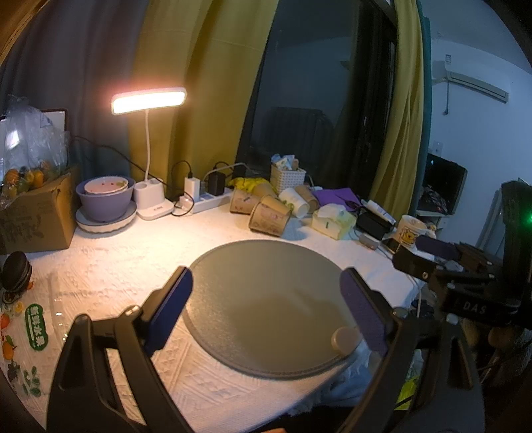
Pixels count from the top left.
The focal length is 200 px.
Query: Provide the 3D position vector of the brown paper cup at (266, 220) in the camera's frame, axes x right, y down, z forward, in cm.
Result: (0.5, 0.7, 48.1)
